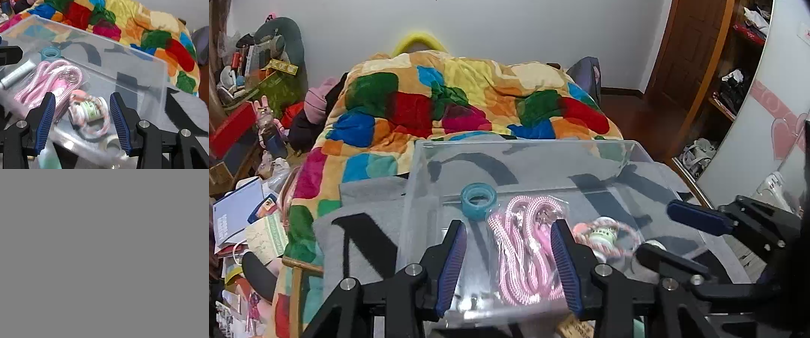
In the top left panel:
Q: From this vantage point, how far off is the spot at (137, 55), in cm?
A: 21.4cm
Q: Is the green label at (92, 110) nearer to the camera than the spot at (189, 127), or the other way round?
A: the green label at (92, 110)
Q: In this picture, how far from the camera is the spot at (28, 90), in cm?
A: 18.9cm
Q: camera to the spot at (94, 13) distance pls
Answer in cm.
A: 64.6cm
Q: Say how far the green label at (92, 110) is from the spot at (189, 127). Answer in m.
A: 0.180m
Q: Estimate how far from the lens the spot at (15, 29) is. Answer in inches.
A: 7.8in
